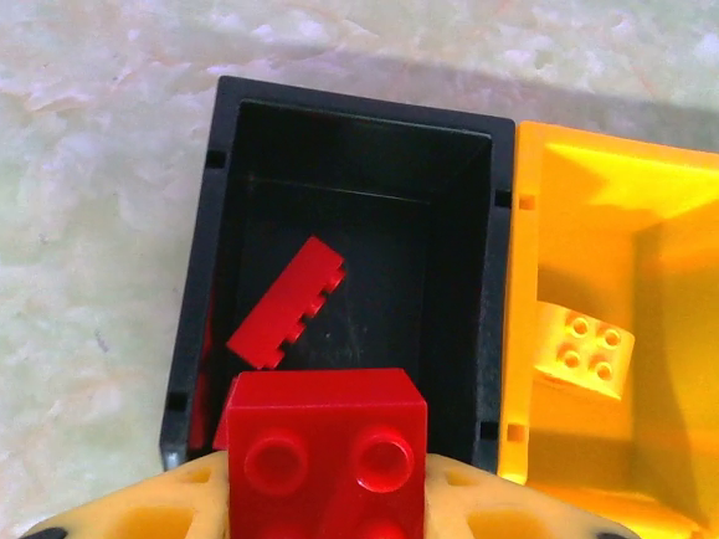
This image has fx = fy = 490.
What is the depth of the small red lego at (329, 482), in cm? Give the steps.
Real size ≈ 3.0 cm
Edge pixels: (230, 482), (422, 482)
Size in the image = 422 − 230 = 192 px
Distance = focal length × real size ÷ size in the image = 490 × 3.0 ÷ 192 = 7.7 cm
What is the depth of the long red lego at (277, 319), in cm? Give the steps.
Real size ≈ 6.4 cm
Edge pixels: (247, 360), (331, 249)
Size in the image = √((331 − 247)² + (360 − 249)²) = 139 px
Distance = focal length × real size ÷ size in the image = 490 × 6.4 ÷ 139 = 22.6 cm
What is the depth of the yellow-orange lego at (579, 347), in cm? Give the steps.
Real size ≈ 3.4 cm
Edge pixels: (567, 387), (590, 317)
Size in the image = √((590 − 567)² + (387 − 317)²) = 74 px
Distance = focal length × real size ÷ size in the image = 490 × 3.4 ÷ 74 = 22.5 cm
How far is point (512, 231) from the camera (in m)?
0.190
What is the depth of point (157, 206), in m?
0.257
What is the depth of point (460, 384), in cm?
19.6
